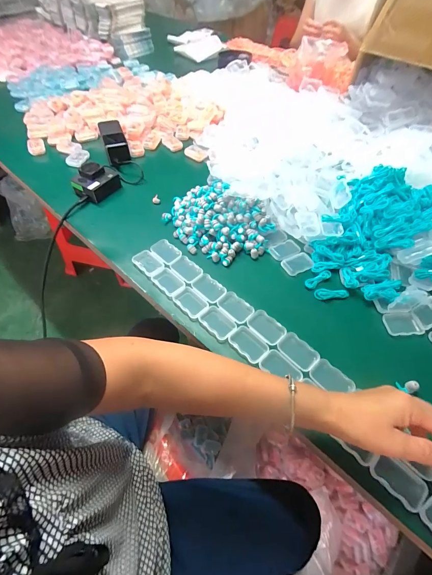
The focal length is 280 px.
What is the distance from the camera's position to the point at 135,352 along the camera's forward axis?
0.283m

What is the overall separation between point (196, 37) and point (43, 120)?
883mm

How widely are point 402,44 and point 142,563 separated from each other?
37.90 inches

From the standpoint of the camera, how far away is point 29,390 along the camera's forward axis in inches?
8.51

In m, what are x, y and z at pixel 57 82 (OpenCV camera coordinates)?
(-0.540, -0.699, 0.955)

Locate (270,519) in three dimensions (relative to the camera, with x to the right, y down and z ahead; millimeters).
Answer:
(91, 382, 472)

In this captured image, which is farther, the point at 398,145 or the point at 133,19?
the point at 133,19

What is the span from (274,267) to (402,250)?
0.215 m

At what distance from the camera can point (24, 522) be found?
20.6 cm

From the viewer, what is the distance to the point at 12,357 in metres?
0.221

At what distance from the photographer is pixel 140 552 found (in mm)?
321

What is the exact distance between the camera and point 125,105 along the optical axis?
2.724 ft

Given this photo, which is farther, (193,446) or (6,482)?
(193,446)

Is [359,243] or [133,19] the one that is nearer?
[359,243]

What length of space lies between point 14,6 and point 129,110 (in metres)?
1.406

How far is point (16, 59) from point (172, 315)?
1.336 metres

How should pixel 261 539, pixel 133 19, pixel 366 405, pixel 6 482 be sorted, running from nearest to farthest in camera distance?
pixel 6 482, pixel 366 405, pixel 261 539, pixel 133 19

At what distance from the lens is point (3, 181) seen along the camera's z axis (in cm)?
172.8

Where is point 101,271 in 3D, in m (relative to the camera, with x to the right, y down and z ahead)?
(-0.579, -0.081, 1.422)

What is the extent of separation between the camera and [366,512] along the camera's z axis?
0.794 meters

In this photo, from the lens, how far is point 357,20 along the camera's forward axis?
108.3cm

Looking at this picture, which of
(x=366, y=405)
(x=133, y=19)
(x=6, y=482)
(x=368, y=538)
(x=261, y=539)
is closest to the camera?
(x=6, y=482)

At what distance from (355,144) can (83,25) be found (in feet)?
4.473
